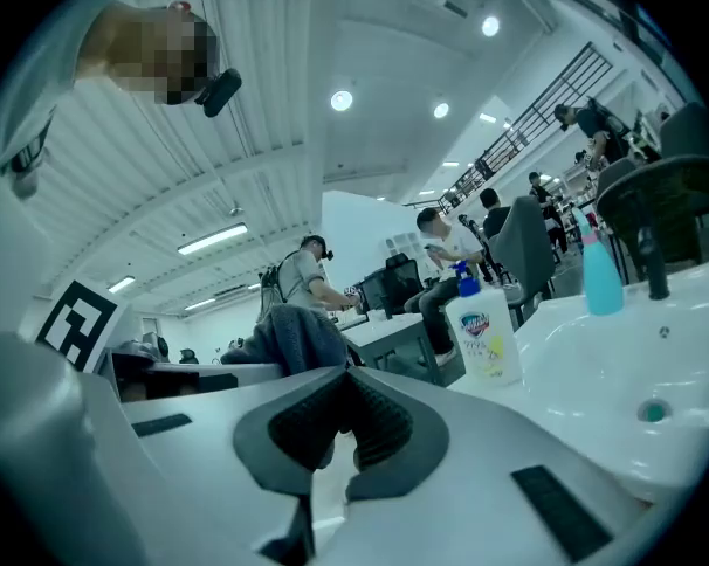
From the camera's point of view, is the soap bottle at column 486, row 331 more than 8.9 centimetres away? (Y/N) Y
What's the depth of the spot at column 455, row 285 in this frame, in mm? It's 1241 millimetres away.
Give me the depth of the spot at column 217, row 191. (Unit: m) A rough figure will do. That's 1.79 metres.
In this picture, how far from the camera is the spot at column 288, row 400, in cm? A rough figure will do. It's about 6 centimetres away.
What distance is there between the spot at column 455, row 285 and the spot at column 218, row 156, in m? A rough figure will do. About 2.62 metres, straight-line.
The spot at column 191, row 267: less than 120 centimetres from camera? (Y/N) N
